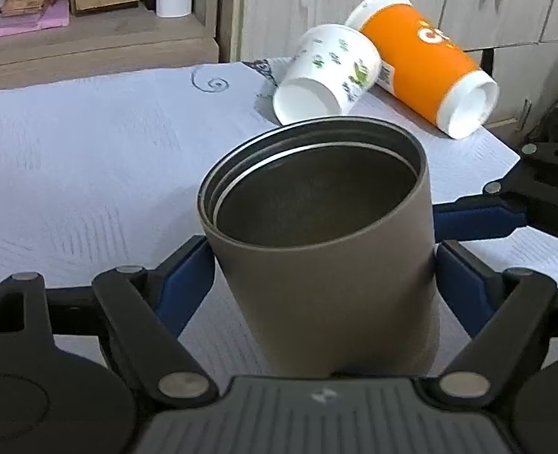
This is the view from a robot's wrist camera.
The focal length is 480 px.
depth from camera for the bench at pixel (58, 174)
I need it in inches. That's 11.4 inches.
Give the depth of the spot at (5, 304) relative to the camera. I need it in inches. 3.4 inches, roughly.
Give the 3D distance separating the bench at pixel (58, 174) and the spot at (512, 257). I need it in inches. roughly 11.6 inches
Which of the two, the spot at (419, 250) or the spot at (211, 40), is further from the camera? The farther one is the spot at (211, 40).
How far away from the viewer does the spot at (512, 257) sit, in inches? That's 10.7 inches.
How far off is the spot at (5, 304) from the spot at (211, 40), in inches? Close to 26.2 inches.
